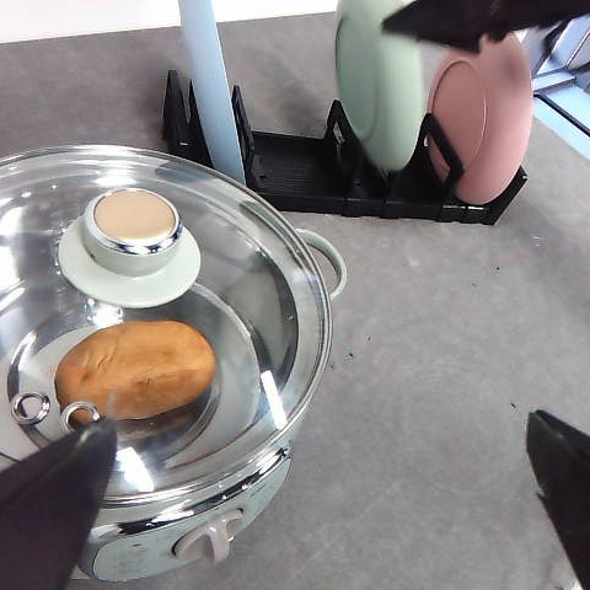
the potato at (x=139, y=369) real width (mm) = 61
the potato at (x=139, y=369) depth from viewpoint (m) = 0.33
